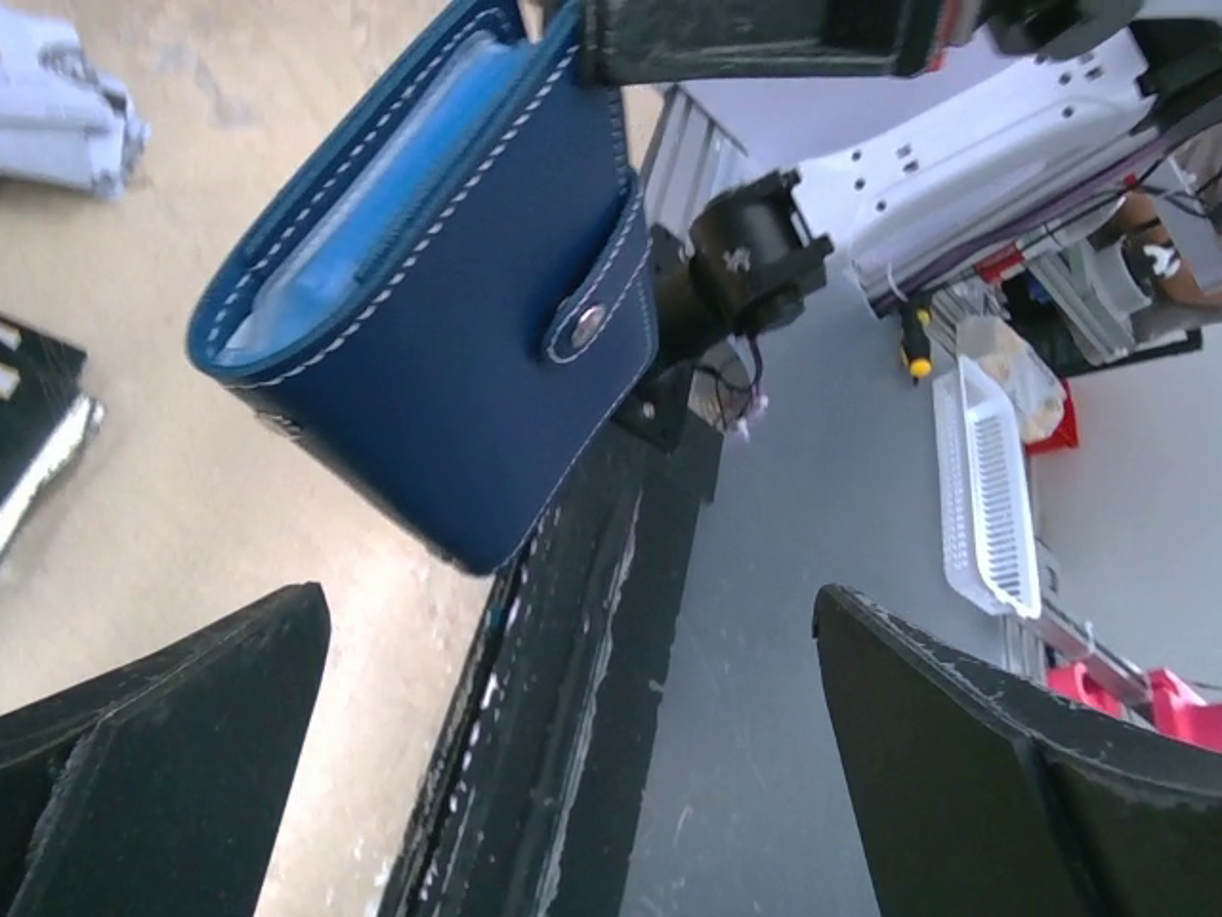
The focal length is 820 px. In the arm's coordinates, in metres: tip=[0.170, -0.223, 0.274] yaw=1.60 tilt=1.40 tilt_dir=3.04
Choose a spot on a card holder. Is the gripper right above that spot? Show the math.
Card holder: at (421, 325)
Spot straight below the gripper: (198, 776)
Offset right in the picture ≈ -0.044 m (measured parallel to the ground, though from here the point appears right of the landing spot)
Offset up in the picture ≈ 0.025 m
Picture right, in the arm's axes = (cos(yaw), sin(yaw)) = (cos(1.60), sin(1.60)) = (-0.029, 1.000)
Picture up, in the arm's axes = (-sin(yaw), cos(yaw)) = (-1.000, -0.029)
Move = offset right × picture right + offset up × picture up = -0.044 × (-0.029, 1.000) + 0.025 × (-1.000, -0.029) = (-0.024, -0.045) m
Goal = tip + move = (0.170, -0.223) + (-0.024, -0.045) = (0.146, -0.268) m
Length of the move = √((-0.024)² + (-0.045)²) = 0.051 m
Lined up (within 0.02 m)? 0.051 ≥ 0.02, so no
